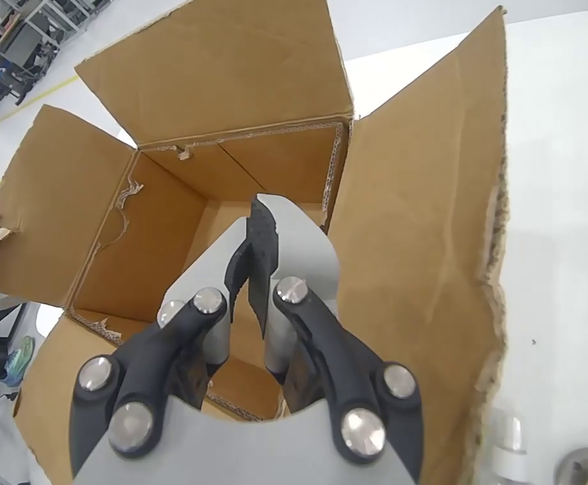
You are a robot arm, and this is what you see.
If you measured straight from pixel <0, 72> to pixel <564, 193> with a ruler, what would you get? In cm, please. 601.8 cm
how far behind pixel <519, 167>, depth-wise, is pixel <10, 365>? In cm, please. 113.6 cm
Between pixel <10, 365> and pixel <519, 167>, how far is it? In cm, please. 224.5 cm
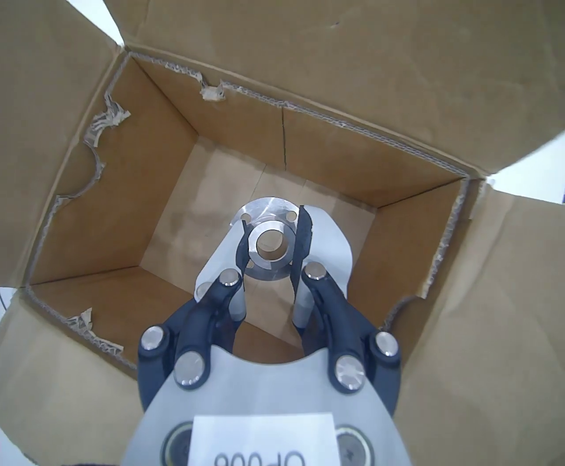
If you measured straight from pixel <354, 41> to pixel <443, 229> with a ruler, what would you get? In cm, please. 13.1 cm
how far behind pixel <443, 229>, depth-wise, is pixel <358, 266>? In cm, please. 13.9 cm
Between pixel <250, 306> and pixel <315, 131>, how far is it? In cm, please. 24.1 cm
